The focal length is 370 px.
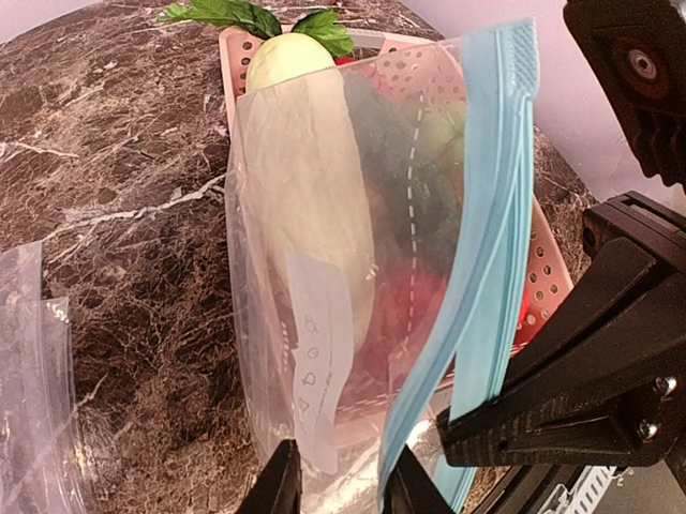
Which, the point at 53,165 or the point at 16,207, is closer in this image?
the point at 16,207

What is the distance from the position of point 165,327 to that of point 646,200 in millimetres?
269

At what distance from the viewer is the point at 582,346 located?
0.07 m

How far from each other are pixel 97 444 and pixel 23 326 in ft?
0.33

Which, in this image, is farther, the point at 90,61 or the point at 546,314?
the point at 90,61

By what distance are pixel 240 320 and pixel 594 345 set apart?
0.21m

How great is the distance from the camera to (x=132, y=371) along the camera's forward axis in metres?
0.21

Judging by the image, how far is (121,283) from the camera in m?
0.23

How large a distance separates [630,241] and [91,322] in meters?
0.29

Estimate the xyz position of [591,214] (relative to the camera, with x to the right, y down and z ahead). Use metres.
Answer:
(0.091, -0.015, 0.107)

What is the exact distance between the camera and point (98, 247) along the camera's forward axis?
0.765 ft

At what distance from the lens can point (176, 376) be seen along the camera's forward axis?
216mm

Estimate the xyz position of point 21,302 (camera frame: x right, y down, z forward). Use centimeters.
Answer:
(-22.6, 3.2, 19.9)

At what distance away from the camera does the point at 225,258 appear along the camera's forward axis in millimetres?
257

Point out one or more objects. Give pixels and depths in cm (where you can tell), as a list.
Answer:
- clear bag [279, 320]
- spare bag [31, 375]: 18.3 cm
- blue zipper strip [482, 214]: 6.4 cm
- white radish [283, 64]: 18.3 cm

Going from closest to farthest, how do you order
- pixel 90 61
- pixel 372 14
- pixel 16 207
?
pixel 16 207 → pixel 90 61 → pixel 372 14

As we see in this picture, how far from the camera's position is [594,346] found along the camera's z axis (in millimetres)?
73

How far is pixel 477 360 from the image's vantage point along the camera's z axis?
0.08m
